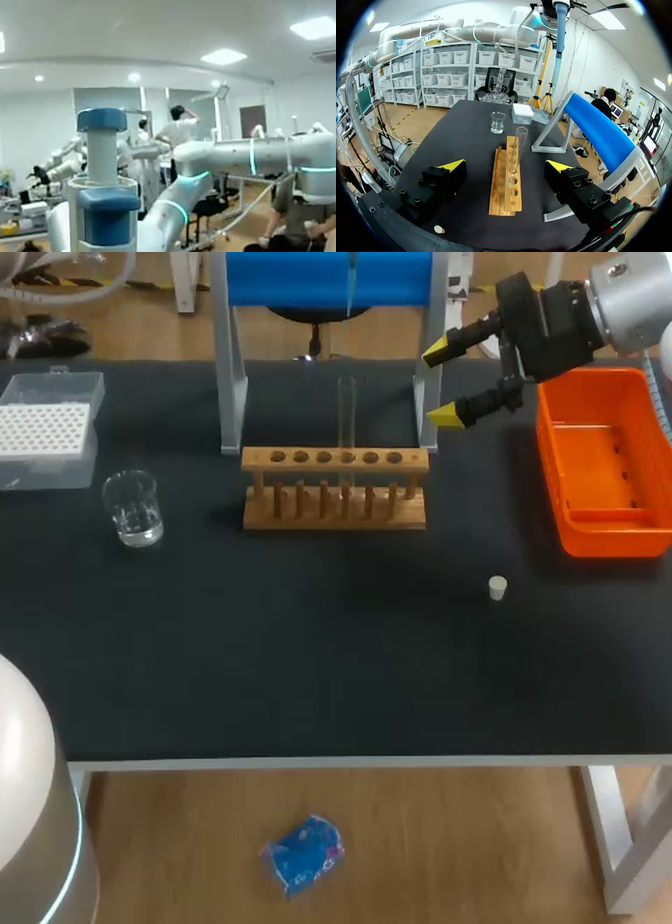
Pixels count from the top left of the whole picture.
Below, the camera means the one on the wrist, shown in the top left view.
(1) Give me the depth of pixel x=259, y=86. I need it in centimeters. No need to be exact. Don't use digits.
Solution: Six hundred thirteen centimetres
(2) Camera-to-pixel x=294, y=159 range, in centimeters? No need to be exact. Don't use digits.
Solution: Sixty-three centimetres
(3) Range to pixel x=261, y=90, in centimeters? No need to be exact. Don't use digits.
Solution: Six hundred forty-nine centimetres
(4) What's the distance to pixel x=193, y=239 from the camera position, in centimeters? No need to be exact. Don't use digits.
Solution: Two hundred ninety-six centimetres
(5) Let me know the depth of pixel x=154, y=17. I need it in centimeters. No need to be exact. Don't use digits.
Solution: Two hundred seventy-five centimetres
(6) What's the spatial distance between pixel x=231, y=76 and pixel x=193, y=239, in centimeters? No need to be exact. Don't use digits.
Solution: Three hundred sixty-seven centimetres
